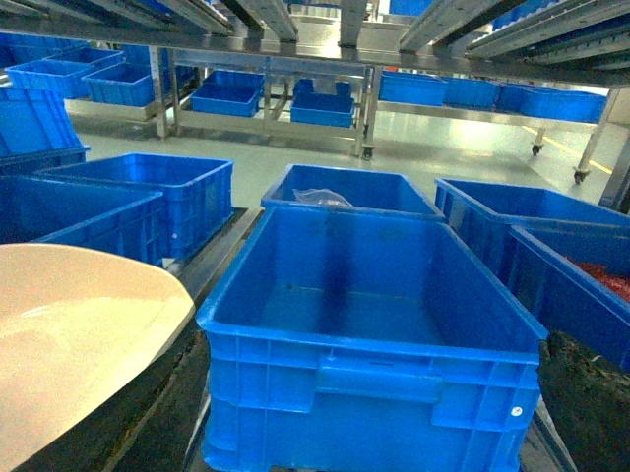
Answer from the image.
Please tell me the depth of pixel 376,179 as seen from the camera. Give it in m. 1.128 m
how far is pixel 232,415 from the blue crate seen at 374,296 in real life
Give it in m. 0.448 m
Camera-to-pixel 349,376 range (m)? 0.324 m
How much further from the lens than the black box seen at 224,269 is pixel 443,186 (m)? not visible
